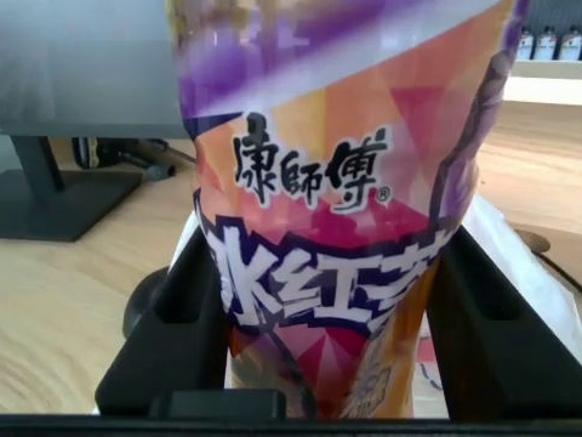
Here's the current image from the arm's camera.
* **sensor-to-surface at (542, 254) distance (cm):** 40.6
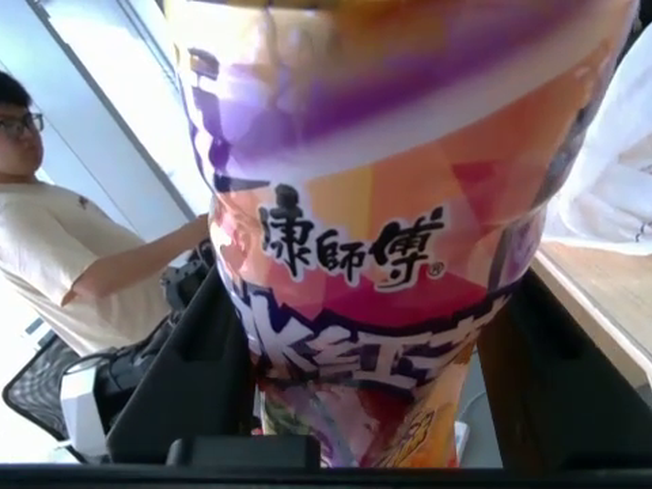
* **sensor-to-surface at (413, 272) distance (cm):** 6.6
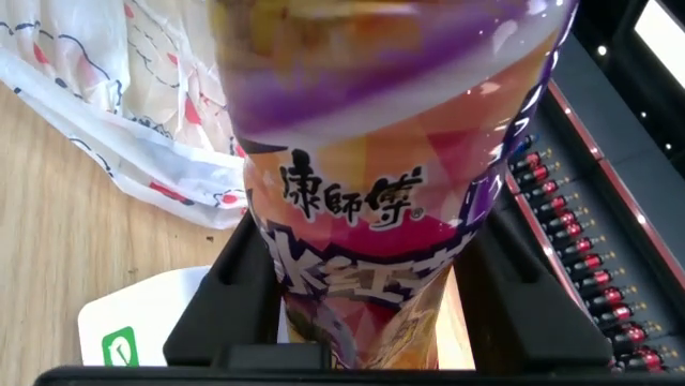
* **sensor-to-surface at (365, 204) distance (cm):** 6.4
